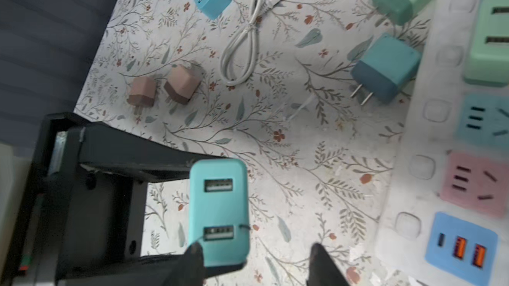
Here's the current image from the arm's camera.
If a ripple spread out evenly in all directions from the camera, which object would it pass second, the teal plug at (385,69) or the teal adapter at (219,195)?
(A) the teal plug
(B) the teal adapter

A

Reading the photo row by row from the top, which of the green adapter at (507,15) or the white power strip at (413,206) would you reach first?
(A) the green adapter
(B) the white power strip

A

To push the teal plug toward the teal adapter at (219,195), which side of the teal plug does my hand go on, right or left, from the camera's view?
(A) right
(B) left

A

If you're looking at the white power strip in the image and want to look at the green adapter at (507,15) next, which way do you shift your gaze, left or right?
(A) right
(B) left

A

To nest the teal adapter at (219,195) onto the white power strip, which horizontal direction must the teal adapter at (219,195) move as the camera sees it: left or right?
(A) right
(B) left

A

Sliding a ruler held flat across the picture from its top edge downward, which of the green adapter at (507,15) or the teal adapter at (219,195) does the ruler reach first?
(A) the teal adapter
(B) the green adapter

B

